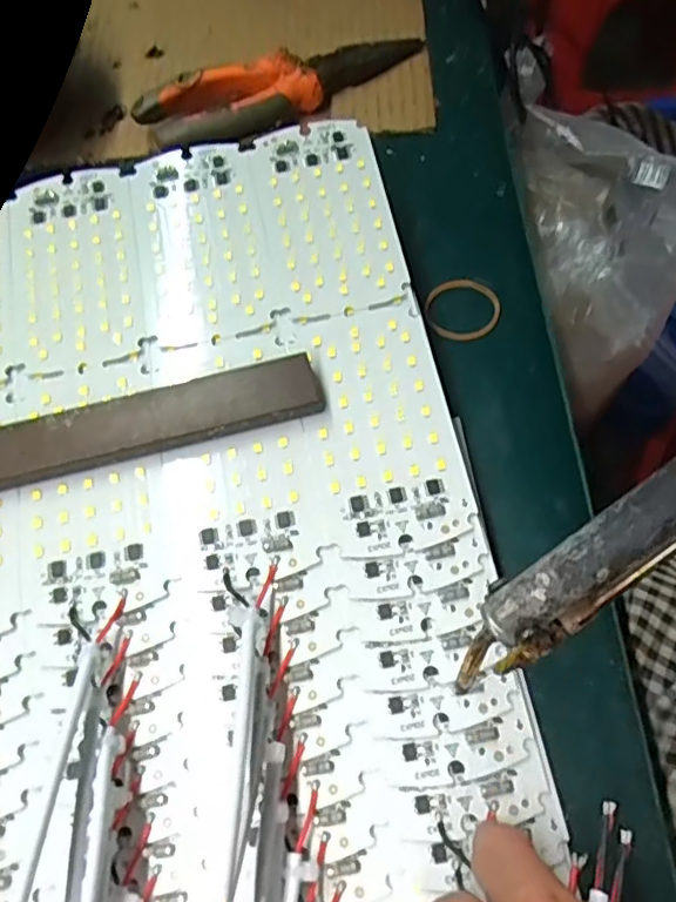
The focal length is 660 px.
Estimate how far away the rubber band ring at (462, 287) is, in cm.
28.5
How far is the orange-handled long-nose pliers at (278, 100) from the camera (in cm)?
33.6
